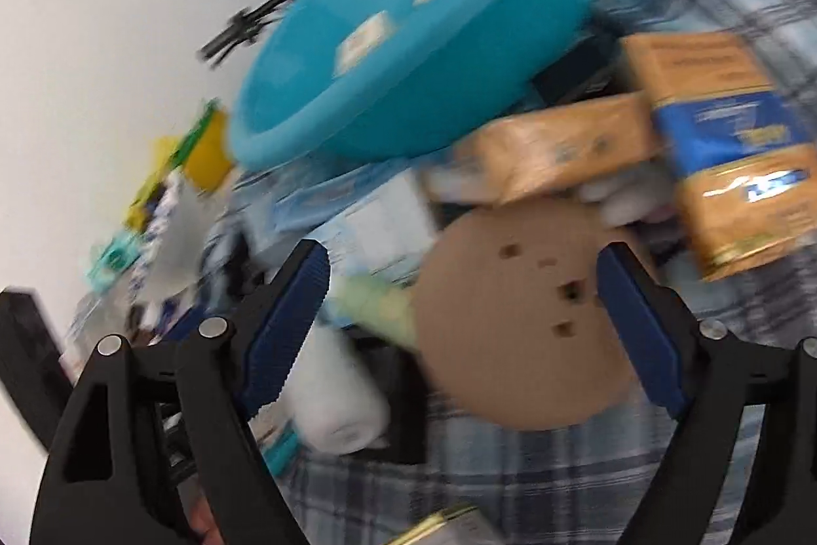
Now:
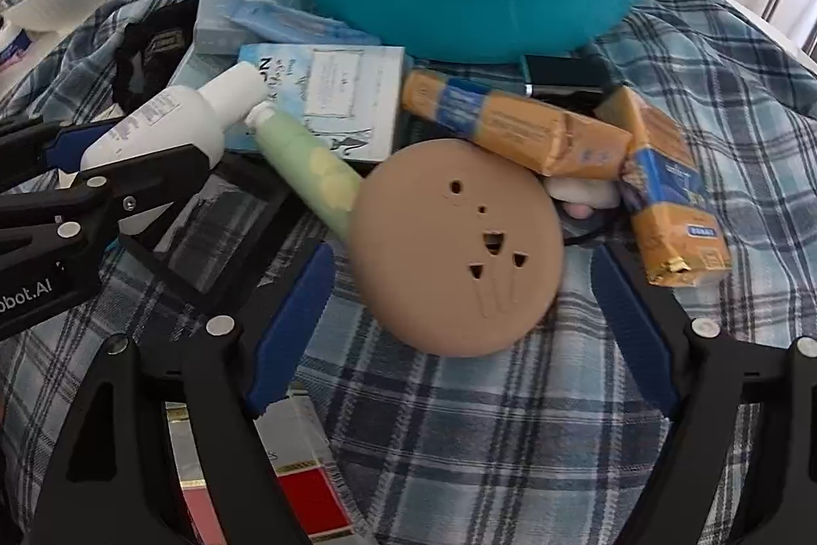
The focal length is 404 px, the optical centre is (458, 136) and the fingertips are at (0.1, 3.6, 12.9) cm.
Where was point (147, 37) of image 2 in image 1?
[240, 270]
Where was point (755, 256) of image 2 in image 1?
out of view
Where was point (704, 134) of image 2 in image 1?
[755, 17]
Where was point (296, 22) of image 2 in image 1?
[329, 193]
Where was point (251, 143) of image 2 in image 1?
[346, 318]
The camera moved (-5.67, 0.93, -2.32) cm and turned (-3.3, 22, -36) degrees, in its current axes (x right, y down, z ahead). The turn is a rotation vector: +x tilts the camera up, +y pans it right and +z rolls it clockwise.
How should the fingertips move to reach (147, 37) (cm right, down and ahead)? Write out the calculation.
Match in image 1: (240, 270)
Lens distortion: too large to triangulate
Depth ≈ 18.7 cm
Right of the camera ≈ -19.0 cm
Down from the camera ≈ -6.0 cm
From the fingertips = (right, down, depth) − fingertips = (-19.0, -6.0, 18.7) − (0.1, 3.6, 12.9) = (-19.1, -9.6, 5.8) cm
Between the fingers? no
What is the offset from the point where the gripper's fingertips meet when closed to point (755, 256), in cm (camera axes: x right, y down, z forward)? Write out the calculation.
Match in image 1: out of view, so can't triangulate
Depth ≈ 14.1 cm
Right of the camera ≈ 13.5 cm
Down from the camera ≈ 5.5 cm
From the fingertips = (right, down, depth) − fingertips = (13.5, 5.5, 14.1) − (0.1, 3.6, 12.9) = (13.4, 1.9, 1.2) cm
Between the fingers? no
